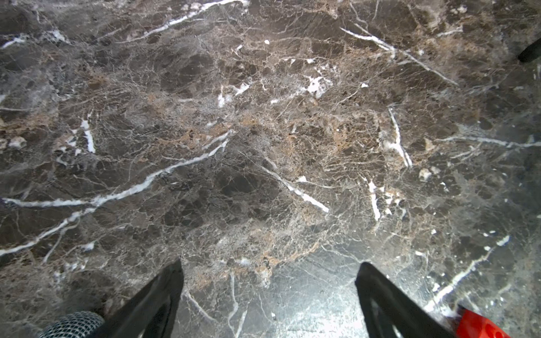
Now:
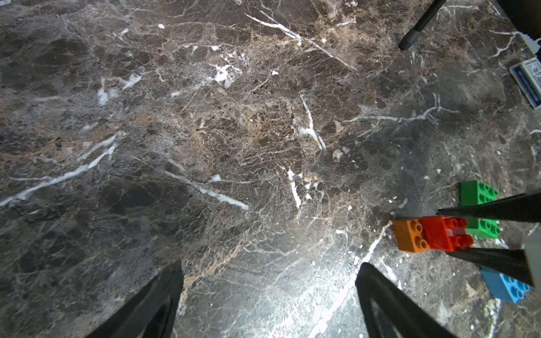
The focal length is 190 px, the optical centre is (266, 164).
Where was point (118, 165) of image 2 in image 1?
[228, 156]
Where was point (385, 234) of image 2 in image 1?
[474, 269]
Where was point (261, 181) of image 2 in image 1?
[342, 188]
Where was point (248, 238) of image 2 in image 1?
[326, 238]
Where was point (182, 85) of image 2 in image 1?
[280, 94]
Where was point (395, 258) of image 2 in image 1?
[484, 298]
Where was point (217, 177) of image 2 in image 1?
[303, 178]
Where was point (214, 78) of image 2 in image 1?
[307, 88]
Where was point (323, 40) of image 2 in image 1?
[420, 51]
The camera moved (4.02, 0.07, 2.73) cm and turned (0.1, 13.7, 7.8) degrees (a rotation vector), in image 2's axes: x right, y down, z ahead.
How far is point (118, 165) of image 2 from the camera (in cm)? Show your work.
Same point in image 1: (228, 156)
Lens distortion: small
Corrected for the turn = (228, 156) rotated by (-0.1, -13.7, -7.8) degrees = (177, 165)
Parallax in x = 177 − 118 = 59 px
Pixels from centre = 177 − 266 = -89 px
Depth = (focal length × move right − pixels from centre × move ahead) / parallax = (190 × 4.02 − (-89) × 2.73) / 59 = (763.8 − (-242.97)) / 59 = 1006.77 / 59 = 17.1 cm
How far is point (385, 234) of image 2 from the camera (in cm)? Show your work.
Same point in image 1: (474, 269)
Lens distortion: small, but non-square pixels can throw off triangulation
Depth by eye ≈ 22.0 cm
